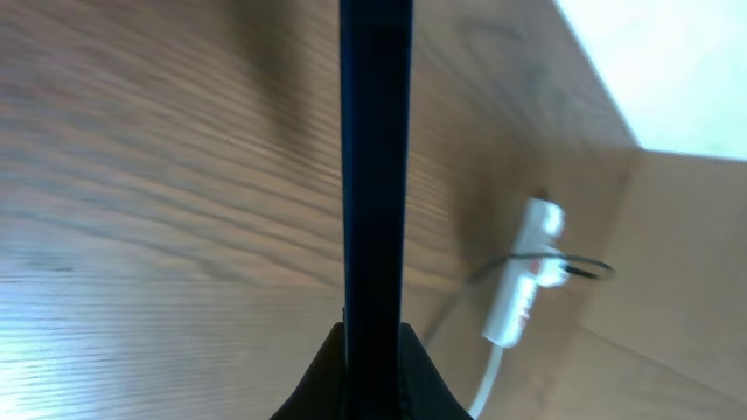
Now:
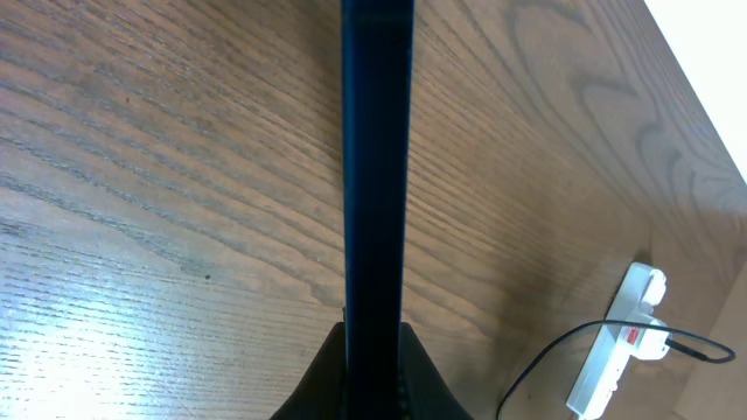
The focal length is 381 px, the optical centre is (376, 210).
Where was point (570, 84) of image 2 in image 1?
[453, 29]
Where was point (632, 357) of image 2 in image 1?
[538, 286]
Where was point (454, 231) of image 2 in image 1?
hidden
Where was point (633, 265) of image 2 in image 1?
[529, 201]
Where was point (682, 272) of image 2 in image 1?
[575, 200]
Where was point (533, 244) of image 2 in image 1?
[435, 193]
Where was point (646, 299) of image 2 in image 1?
[545, 232]
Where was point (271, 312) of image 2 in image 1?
[154, 297]
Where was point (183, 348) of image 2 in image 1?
[48, 353]
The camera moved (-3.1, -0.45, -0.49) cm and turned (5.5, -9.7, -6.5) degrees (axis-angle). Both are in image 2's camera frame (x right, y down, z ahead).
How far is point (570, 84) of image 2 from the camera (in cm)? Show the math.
Match in image 1: (453, 29)
Lens distortion: small
With the camera's turn undone = (453, 29) rotated by (-5.5, 9.7, 6.5) degrees = (537, 77)
Parallax in x = 537 - 570 = -33 px
Pixels from centre = 537 - 376 = 161 px
Depth = (focal length * move right - pixels from centre * move ahead) / parallax = (381 * (-3.1) - 161 * (-0.49)) / (-33) = (-1181.1 - (-78.89)) / (-33) = -1102.21 / (-33) = 33.4 cm
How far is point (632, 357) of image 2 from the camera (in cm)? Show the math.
Match in image 1: (538, 286)
Lens distortion: small
With the camera's turn undone = (538, 286) rotated by (-5.5, 9.7, 6.5) degrees = (613, 358)
Parallax in x = 613 - 632 = -19 px
Pixels from centre = 613 - 376 = 237 px
Depth = (focal length * move right - pixels from centre * move ahead) / parallax = (381 * (-3.1) - 237 * (-0.49)) / (-19) = (-1181.1 - (-116.13)) / (-19) = -1064.97 / (-19) = 56.1 cm
